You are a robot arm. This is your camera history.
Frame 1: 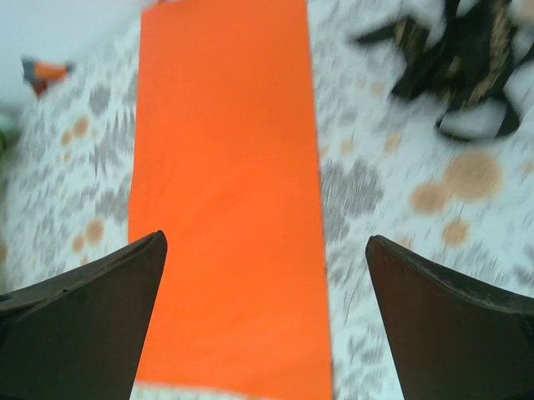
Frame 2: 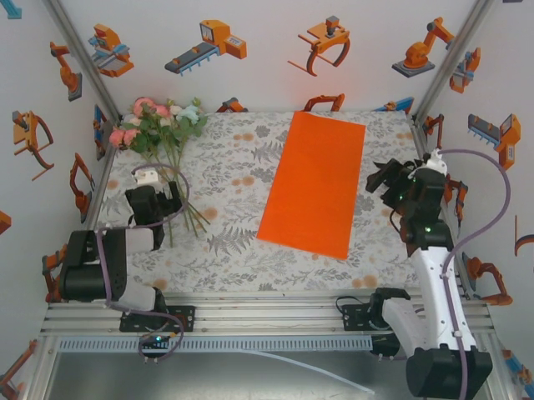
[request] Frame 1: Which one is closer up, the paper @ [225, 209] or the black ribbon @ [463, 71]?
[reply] black ribbon
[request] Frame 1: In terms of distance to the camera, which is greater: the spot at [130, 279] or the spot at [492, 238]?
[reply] spot at [492, 238]
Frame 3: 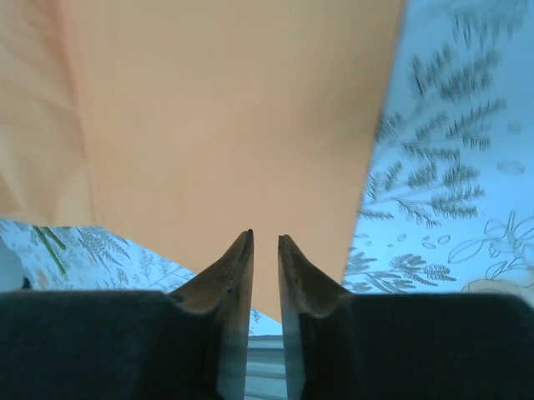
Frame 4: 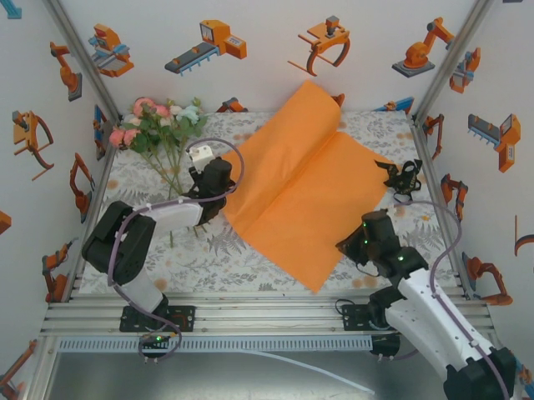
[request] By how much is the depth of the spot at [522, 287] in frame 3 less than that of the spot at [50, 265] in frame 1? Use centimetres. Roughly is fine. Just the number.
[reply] 38
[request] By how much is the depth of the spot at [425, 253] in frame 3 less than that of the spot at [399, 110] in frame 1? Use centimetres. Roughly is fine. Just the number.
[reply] 15
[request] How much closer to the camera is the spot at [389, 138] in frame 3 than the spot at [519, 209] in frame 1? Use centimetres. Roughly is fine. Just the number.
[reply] 11
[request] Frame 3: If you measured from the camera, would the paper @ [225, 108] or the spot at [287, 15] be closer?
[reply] spot at [287, 15]
